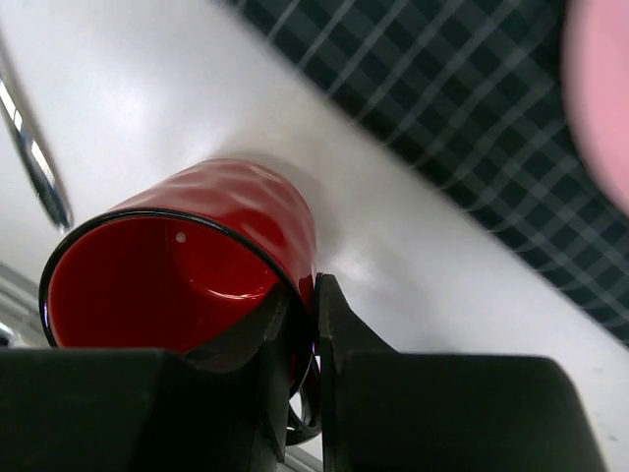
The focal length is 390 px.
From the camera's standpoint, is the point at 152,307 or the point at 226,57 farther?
the point at 226,57

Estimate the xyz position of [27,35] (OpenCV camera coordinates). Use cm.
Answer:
(-14.6, -9.7, 18.8)

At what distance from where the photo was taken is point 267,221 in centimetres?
12.8

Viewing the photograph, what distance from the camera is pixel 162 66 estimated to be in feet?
0.616

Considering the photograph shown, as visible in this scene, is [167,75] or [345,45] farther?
[167,75]

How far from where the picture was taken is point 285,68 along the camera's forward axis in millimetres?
183

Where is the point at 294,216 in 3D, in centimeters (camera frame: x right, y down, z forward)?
(-1.2, -0.7, 16.0)

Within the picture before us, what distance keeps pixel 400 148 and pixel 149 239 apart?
11.8 cm

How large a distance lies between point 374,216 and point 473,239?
55 mm

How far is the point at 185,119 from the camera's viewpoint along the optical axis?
0.650 feet

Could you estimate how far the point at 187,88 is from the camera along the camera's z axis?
19.1cm

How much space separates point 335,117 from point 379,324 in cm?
12.7

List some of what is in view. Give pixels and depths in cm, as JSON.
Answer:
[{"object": "knife", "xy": [34, 157], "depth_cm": 21.3}, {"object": "mat", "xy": [462, 108], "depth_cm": 17.2}, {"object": "table", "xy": [147, 79], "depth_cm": 19.1}, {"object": "blurred plate", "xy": [600, 98], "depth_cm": 16.3}]

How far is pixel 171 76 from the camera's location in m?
0.190

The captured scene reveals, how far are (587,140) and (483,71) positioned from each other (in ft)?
0.169

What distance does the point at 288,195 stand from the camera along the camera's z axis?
181 mm

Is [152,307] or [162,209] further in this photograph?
[152,307]

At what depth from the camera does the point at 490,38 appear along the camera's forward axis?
16.0 cm
